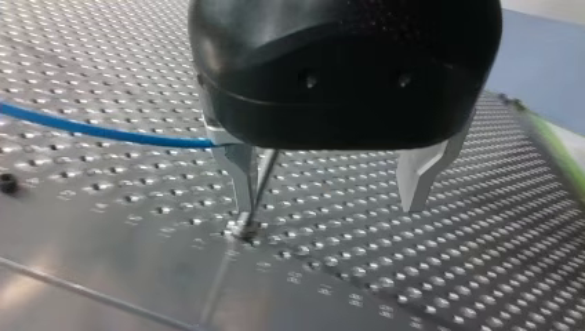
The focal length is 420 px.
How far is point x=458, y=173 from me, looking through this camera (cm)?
Approx. 45.9cm.
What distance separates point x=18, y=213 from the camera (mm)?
Approx. 218mm.
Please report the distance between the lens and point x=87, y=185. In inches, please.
Approx. 9.9in.
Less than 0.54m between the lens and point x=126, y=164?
Yes.
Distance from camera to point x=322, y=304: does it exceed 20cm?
Yes.
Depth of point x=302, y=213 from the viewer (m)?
Approx. 0.303m.
